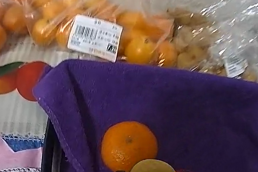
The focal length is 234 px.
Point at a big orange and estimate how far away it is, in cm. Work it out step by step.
Location: (129, 146)
Endpoints: (101, 159), (151, 132)
Size in the image = √((151 − 101)² + (159 − 132)²) = 57 px
True size ≈ 4.1 cm
Depth = focal length × true size / size in the image = 234 × 4.1 / 57 = 16.8 cm
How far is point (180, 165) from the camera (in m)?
0.195
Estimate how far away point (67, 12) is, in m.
0.215
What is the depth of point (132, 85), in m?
0.200
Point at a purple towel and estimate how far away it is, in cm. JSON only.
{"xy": [213, 114], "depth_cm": 23.2}
